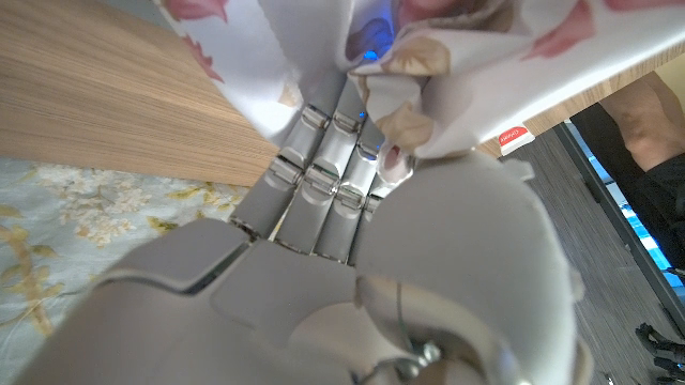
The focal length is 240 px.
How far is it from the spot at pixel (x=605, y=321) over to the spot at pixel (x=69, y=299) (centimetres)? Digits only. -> 207.3
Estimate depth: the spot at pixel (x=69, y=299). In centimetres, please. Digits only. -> 28.8
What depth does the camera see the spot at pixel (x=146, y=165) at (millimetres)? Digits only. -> 370
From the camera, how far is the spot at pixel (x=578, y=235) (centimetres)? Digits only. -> 139.1
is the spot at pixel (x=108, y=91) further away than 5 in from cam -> yes
